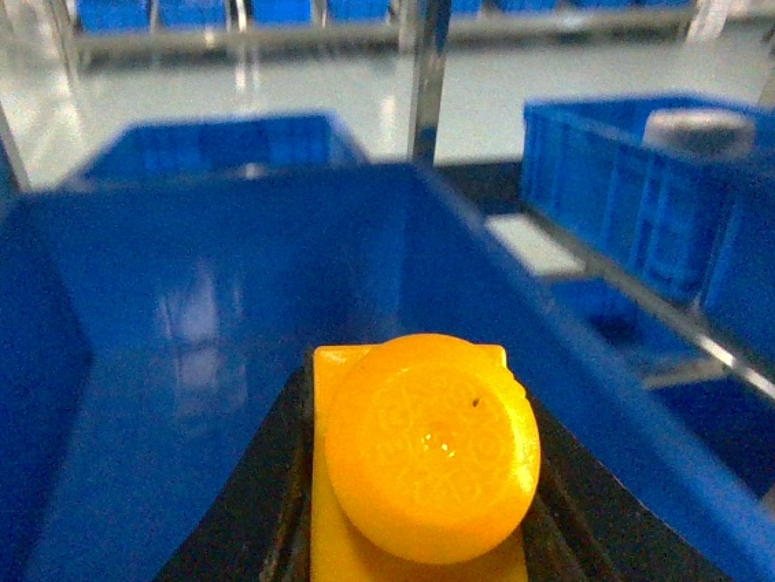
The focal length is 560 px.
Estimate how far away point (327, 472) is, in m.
0.075
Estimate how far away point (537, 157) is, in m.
0.905
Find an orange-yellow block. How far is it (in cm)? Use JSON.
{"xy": [428, 450], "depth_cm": 6.5}
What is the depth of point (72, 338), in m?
0.488
